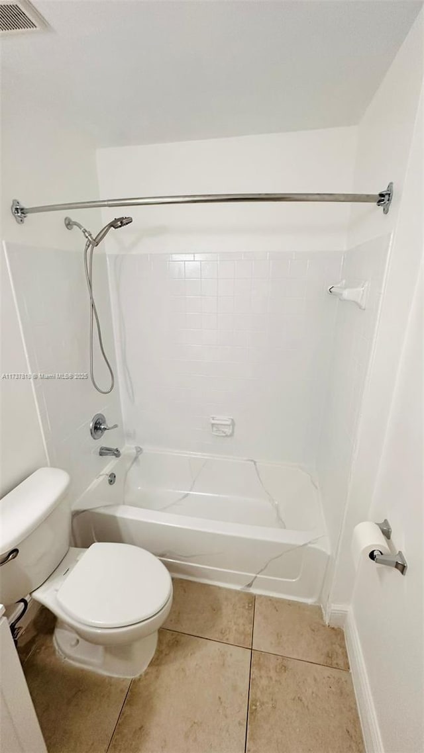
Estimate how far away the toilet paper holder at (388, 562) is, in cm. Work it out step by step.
Edges: (369, 552), (407, 569)
Actual size ≈ 11.1 cm
Apparent size = √((407 - 369)² + (569 - 552)²) = 42 px
Focal length ≈ 300 px
Depth = focal length · actual size / apparent size = 300 · 11.1 / 42 = 79.3 cm
